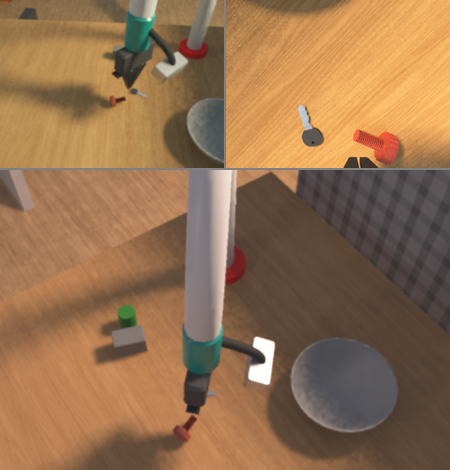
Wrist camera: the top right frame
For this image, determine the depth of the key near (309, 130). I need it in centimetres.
16.5 centimetres.
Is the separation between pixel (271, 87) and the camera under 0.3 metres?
Yes.
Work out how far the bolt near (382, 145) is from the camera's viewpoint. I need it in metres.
0.155 metres.
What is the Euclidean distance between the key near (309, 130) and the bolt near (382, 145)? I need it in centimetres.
7.2 centimetres.
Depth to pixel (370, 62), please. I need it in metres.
0.153 metres.
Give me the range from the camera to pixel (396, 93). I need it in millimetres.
162 millimetres.
